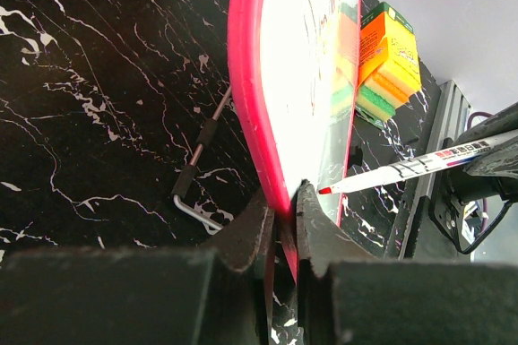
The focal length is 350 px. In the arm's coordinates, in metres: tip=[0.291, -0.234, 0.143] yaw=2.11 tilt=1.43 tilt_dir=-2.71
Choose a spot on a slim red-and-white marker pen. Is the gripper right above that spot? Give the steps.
Slim red-and-white marker pen: pixel (453, 157)
Spot straight below the gripper: (283, 192)
Offset right in the image ≈ 0.089 m
Offset up in the image ≈ 0.034 m
Image right, in the arm's axes = (cos(yaw), sin(yaw)) = (cos(2.11), sin(2.11)) = (-0.513, 0.858)
Image up, in the arm's axes = (-sin(yaw), cos(yaw)) = (-0.858, -0.513)
Move = offset right × image right + offset up × image up = 0.089 × (-0.513, 0.858) + 0.034 × (-0.858, -0.513) = (-0.075, 0.059) m
New position = tip + move = (0.291, -0.234) + (-0.075, 0.059) = (0.216, -0.175) m
Length of the move = √((-0.075)² + 0.059²) = 0.095 m
Lined up (within 0.02 m)? 0.095 ≥ 0.02, so no
